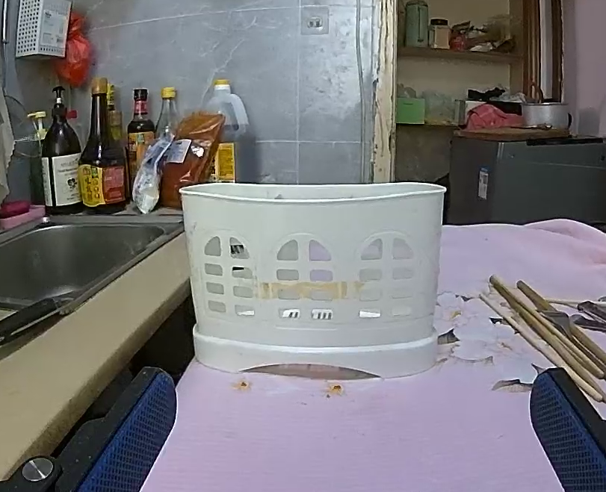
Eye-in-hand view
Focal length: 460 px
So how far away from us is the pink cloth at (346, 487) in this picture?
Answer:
It's roughly 8.3in from the lens.
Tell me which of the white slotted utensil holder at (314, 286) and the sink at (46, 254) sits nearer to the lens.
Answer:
It looks like the white slotted utensil holder is nearer.
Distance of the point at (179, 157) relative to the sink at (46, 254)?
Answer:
It's about 12.7in.
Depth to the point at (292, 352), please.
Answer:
12.3in from the camera.
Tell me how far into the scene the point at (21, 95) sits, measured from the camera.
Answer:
Estimated at 32.0in.
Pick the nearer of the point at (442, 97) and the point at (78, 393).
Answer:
The point at (78, 393), by the look of it.
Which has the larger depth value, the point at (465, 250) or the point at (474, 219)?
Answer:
The point at (474, 219) is further away.
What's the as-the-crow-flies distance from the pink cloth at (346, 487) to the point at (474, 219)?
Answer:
I'd say 54.4in.
